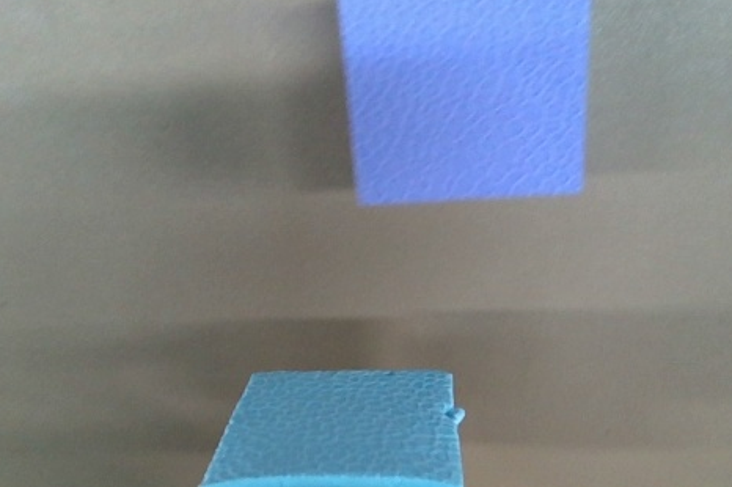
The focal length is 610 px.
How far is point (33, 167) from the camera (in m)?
0.240
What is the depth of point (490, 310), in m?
0.244
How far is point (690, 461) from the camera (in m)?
0.262
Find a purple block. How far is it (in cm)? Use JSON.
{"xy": [468, 73], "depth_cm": 15.2}
